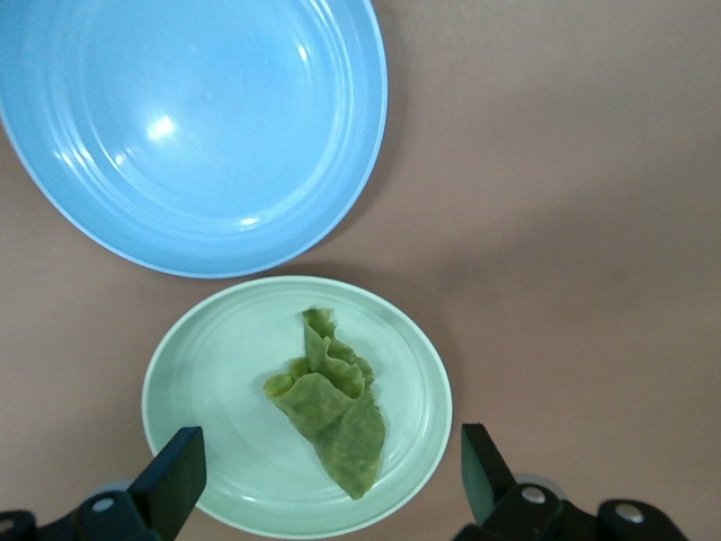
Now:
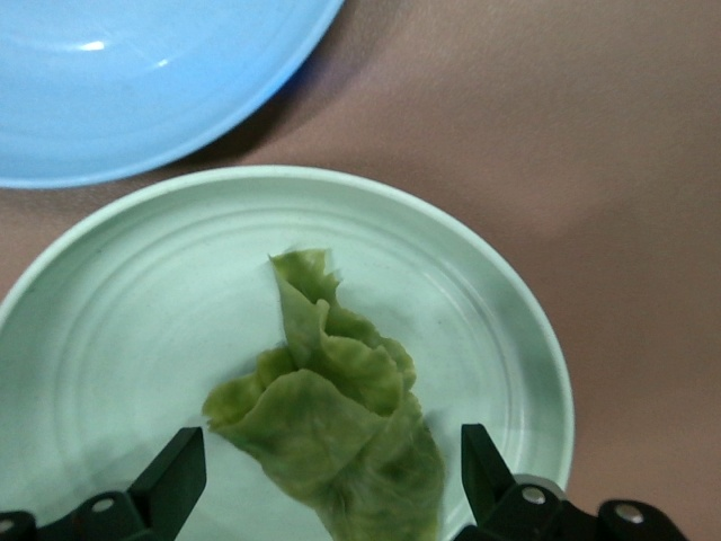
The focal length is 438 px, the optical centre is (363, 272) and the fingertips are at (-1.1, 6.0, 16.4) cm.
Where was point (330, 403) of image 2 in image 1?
[327, 390]
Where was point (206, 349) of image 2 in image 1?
[261, 354]
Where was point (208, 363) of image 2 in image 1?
[262, 362]
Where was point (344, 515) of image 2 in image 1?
[328, 448]
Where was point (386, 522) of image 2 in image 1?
[350, 455]
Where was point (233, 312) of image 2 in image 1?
[278, 336]
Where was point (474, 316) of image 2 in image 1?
[407, 350]
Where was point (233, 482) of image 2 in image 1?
[269, 428]
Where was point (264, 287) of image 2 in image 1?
[296, 325]
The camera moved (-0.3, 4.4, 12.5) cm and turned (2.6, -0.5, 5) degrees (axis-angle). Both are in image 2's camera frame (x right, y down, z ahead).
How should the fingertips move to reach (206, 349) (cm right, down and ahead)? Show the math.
Same point in image 1: (261, 354)
Lens distortion: small
Corrected for the turn = (261, 354) rotated by (-2.6, 0.5, -5) degrees = (272, 383)
Disparity in x = 272 - 206 = 66 px
Pixels from centre = 272 - 363 = -91 px
Depth = (focal length * move right - pixels from centre * move ahead) / disparity = (438 * (-0.3) - (-91) * 12.5) / 66 = (-131.4 - (-1137.5)) / 66 = 1006.1 / 66 = 15.2 cm
Right of the camera = (x - centre x) * depth / focal length = (206 - 363) * 15.2 / 438 = -5.4 cm
Down from the camera = (y - centre y) * depth / focal length = (349 - 272) * 15.2 / 438 = 2.7 cm
Offset = (right, down, depth) - fingertips = (-5.4, 2.7, 15.2) - (-1.1, 6.0, 16.4) = (-4.3, -3.3, -1.2) cm
Is that point where the fingertips would close? no
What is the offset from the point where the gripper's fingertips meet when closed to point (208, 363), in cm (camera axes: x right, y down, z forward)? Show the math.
Same point in image 1: (262, 362)
Lens distortion: small
Corrected for the turn = (262, 362) rotated by (-2.6, 0.5, -5) degrees = (274, 391)
Disparity in x = 274 - 208 = 66 px
Pixels from centre = 274 - 363 = -89 px
Depth = (focal length * move right - pixels from centre * move ahead) / disparity = (438 * (-0.3) - (-89) * 12.5) / 66 = (-131.4 - (-1112.5)) / 66 = 981.1 / 66 = 14.9 cm
Right of the camera = (x - centre x) * depth / focal length = (208 - 363) * 14.9 / 438 = -5.3 cm
Down from the camera = (y - centre y) * depth / focal length = (363 - 272) * 14.9 / 438 = 3.1 cm
Offset = (right, down, depth) - fingertips = (-5.3, 3.1, 14.9) - (-1.1, 6.0, 16.4) = (-4.2, -2.9, -1.5) cm
Is that point where the fingertips would close? no
